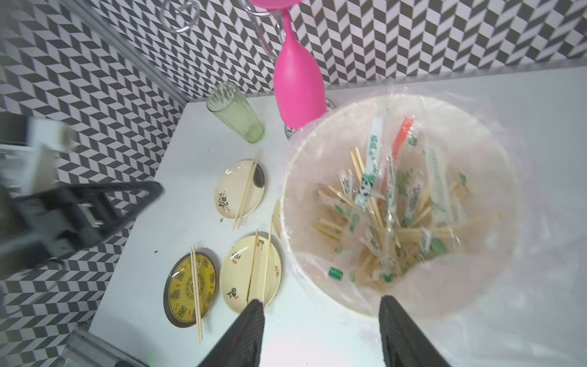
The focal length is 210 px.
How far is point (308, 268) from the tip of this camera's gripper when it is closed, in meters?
0.080

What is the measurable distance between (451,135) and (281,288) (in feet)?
1.245

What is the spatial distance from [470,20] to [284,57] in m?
0.350

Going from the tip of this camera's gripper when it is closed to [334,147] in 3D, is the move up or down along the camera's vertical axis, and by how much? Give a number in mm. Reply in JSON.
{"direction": "up", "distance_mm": 97}

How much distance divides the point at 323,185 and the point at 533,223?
177 mm

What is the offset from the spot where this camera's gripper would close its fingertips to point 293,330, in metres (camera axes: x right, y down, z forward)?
(-0.029, 0.194, 0.291)

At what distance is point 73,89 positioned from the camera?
51.6 centimetres

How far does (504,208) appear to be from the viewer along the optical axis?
0.498 ft

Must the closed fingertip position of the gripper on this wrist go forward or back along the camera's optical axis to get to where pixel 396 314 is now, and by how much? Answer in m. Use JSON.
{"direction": "back", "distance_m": 0.018}

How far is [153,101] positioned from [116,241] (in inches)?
17.01

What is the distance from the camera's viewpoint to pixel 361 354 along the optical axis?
1.127 feet

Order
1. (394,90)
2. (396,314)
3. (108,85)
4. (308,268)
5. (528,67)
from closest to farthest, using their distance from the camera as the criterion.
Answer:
(396,314)
(308,268)
(394,90)
(528,67)
(108,85)

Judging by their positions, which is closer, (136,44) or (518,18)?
(518,18)

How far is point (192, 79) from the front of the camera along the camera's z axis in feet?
2.196

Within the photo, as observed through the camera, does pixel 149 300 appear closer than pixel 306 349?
No

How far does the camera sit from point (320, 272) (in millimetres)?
175

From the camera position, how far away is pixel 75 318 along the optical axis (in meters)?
0.550

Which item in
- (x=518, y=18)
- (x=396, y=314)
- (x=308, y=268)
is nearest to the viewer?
(x=396, y=314)

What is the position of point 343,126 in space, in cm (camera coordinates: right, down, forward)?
(3.7, -6.5, 21.7)

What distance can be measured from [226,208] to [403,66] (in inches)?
20.80

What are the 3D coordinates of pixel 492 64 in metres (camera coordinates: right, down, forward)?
(0.375, -0.245, 0.419)

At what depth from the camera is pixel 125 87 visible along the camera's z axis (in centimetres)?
61.6

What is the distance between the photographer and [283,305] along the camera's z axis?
0.408 m

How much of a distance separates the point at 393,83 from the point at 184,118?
27.09 inches

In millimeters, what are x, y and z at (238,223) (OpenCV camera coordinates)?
(-172, 73, 499)

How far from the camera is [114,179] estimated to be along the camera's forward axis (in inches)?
24.02

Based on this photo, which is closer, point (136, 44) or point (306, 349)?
point (306, 349)
